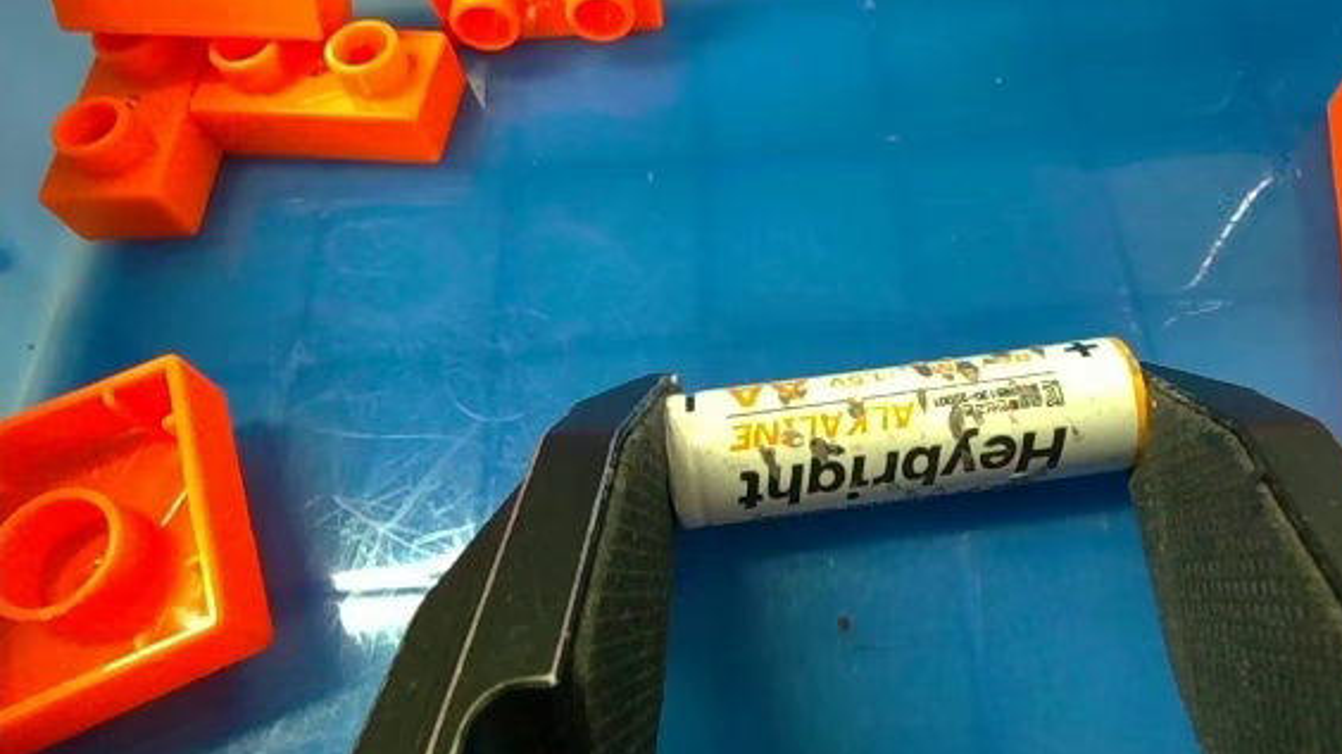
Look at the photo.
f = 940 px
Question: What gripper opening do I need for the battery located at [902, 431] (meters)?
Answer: ~0.013 meters

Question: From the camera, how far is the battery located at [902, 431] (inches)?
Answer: ~3.7 inches

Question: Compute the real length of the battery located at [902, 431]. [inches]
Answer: ~1.9 inches

